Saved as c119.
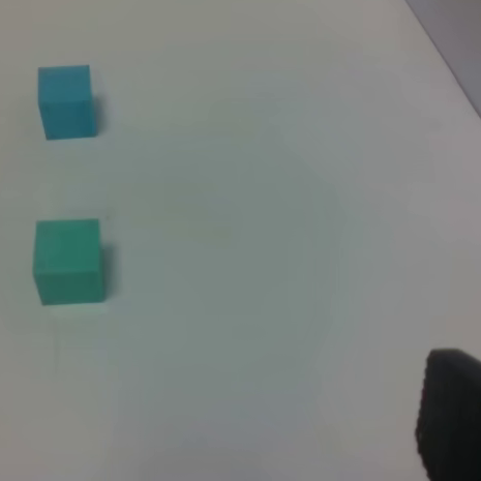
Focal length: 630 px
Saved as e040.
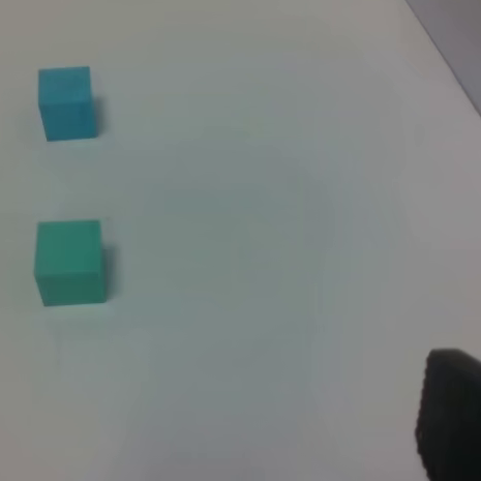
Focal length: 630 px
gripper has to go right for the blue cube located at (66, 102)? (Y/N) N
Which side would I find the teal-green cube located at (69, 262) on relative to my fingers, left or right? left
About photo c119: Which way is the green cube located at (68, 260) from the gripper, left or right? left
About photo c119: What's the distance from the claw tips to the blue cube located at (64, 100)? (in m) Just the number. 0.384
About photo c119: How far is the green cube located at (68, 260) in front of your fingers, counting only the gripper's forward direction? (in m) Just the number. 0.250
